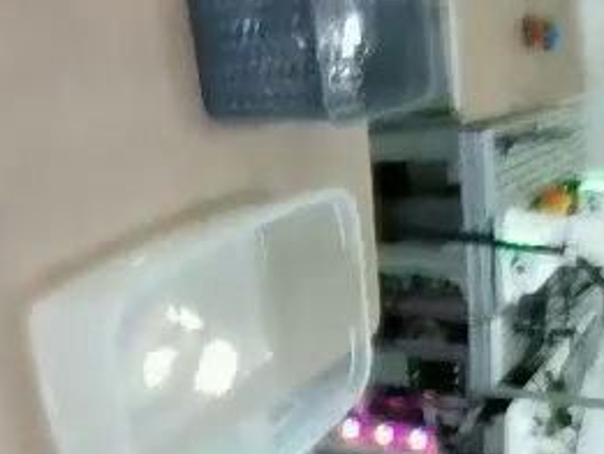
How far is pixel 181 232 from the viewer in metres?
0.703

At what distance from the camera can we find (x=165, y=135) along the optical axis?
0.687m

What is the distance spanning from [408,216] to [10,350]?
4.302ft

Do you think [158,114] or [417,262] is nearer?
[158,114]

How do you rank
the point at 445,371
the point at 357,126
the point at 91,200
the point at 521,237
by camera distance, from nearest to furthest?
1. the point at 91,200
2. the point at 357,126
3. the point at 521,237
4. the point at 445,371

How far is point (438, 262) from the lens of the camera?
1688 millimetres

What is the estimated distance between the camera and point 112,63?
634mm

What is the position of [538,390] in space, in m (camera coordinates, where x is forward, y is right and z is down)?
(1.743, 0.514, 0.339)

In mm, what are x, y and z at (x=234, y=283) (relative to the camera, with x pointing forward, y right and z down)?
(769, -61, 52)

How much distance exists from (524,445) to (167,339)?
3.693 ft

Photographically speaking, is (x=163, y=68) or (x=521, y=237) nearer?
(x=163, y=68)

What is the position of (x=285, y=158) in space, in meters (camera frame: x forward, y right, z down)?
(0.842, -0.016, -0.069)

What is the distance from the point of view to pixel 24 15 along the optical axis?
55.9cm

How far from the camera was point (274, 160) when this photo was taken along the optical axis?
821 mm

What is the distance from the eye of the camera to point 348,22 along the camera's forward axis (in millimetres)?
690

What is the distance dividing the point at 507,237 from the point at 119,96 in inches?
44.77

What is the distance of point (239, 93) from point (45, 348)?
268mm

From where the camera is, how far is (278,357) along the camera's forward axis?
83.8 cm

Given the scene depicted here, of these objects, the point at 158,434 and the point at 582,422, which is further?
the point at 582,422

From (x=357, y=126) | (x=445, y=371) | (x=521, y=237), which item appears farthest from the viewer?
(x=445, y=371)

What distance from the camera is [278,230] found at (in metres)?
0.823

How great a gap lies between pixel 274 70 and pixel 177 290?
200mm

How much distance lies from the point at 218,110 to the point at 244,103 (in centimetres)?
3.0
